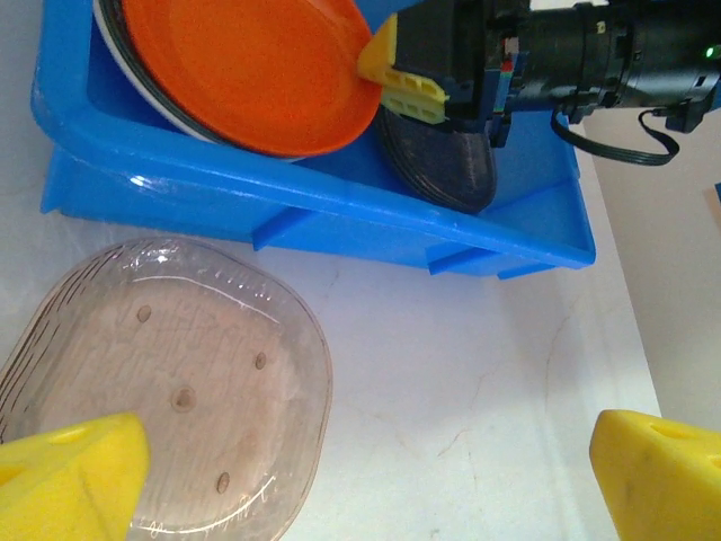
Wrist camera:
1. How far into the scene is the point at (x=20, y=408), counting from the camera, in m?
0.174 meters
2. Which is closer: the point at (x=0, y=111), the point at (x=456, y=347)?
the point at (x=0, y=111)
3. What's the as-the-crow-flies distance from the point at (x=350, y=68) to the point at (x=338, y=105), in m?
0.032 meters
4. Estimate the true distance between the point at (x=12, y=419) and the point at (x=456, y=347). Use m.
0.286 meters
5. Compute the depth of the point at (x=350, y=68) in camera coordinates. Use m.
0.294 meters
